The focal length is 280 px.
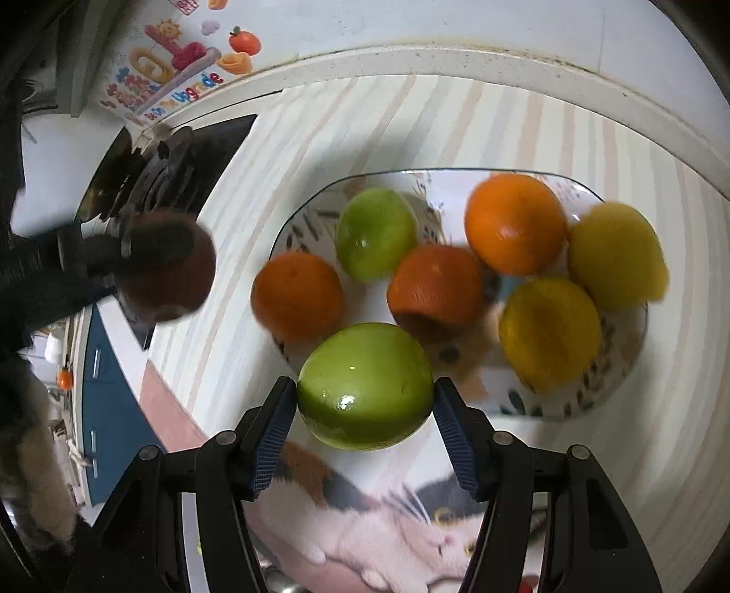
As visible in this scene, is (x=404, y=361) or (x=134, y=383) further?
(x=134, y=383)

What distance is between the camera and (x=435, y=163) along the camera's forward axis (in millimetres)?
205

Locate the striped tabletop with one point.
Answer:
[365, 123]

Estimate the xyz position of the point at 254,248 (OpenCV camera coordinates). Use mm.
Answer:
(-107, -61, 261)

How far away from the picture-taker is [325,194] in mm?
206

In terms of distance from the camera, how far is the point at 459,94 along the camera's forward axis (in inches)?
8.25

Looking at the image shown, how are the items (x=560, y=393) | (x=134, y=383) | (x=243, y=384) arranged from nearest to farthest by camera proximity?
1. (x=560, y=393)
2. (x=243, y=384)
3. (x=134, y=383)

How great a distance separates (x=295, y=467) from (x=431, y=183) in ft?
0.779

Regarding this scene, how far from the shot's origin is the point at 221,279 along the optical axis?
0.895ft

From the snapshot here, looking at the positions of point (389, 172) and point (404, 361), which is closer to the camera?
point (404, 361)

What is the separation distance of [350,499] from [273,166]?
336 millimetres

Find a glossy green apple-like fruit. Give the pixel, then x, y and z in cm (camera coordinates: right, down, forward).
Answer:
[365,386], at (0.1, 2.5, 9.2)

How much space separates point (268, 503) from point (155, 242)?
0.233 metres

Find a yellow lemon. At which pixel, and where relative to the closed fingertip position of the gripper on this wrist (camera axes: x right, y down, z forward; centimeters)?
(550, 333), offset (8.4, -2.6, -2.1)

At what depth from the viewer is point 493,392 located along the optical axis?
147mm

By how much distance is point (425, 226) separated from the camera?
186 mm

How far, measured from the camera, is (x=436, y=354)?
6.58 inches

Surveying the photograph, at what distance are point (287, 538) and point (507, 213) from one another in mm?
297

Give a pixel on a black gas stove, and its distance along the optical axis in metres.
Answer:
(183, 151), 0.306 metres

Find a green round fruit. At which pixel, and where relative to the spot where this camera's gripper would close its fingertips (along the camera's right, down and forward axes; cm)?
[377,235], offset (0.6, -7.7, 2.2)

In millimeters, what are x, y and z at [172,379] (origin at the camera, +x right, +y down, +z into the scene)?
(-235, 84, 282)

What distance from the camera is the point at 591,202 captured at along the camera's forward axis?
13.1 cm
